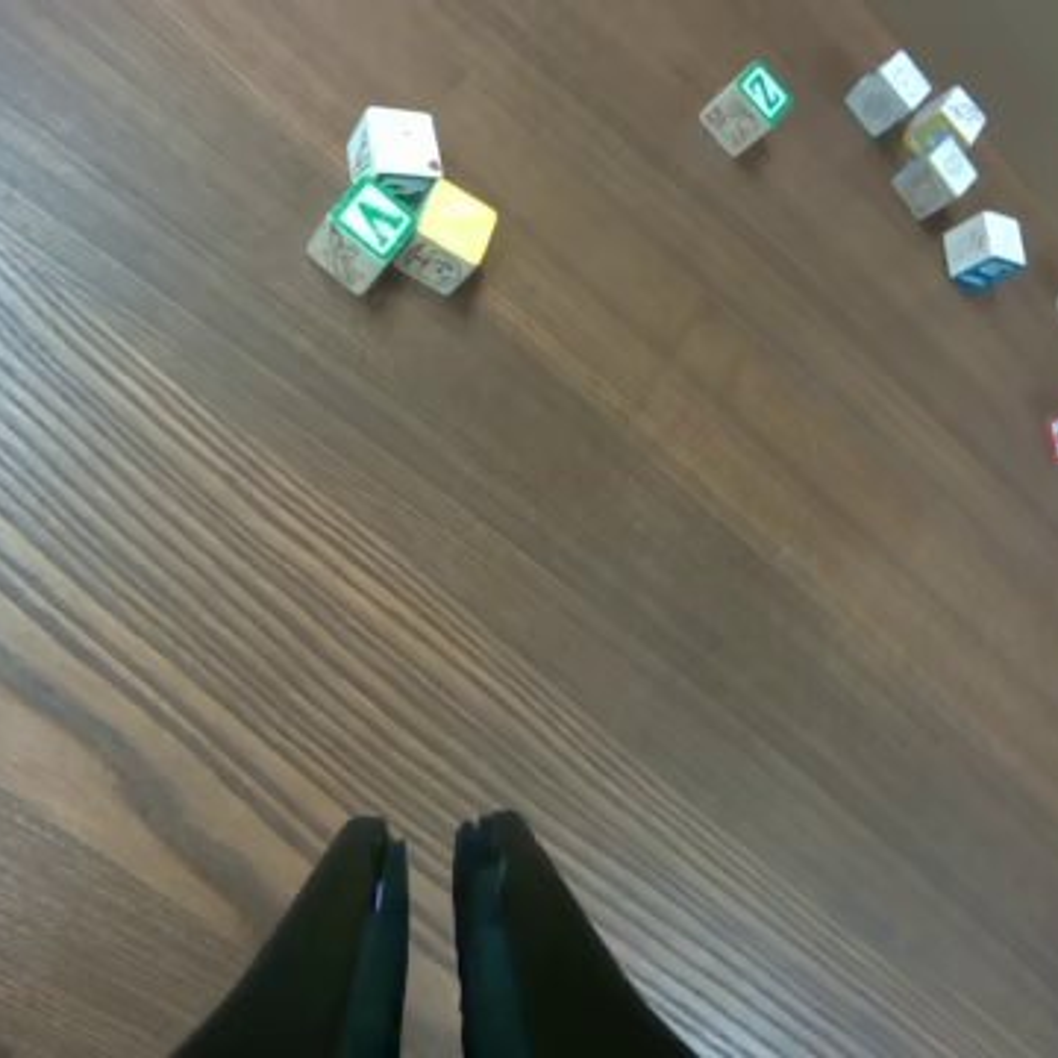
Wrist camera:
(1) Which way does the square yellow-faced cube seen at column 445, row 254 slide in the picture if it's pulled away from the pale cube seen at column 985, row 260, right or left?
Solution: left
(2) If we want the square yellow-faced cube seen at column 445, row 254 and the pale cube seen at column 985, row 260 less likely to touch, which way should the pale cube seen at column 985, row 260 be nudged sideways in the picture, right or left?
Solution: right
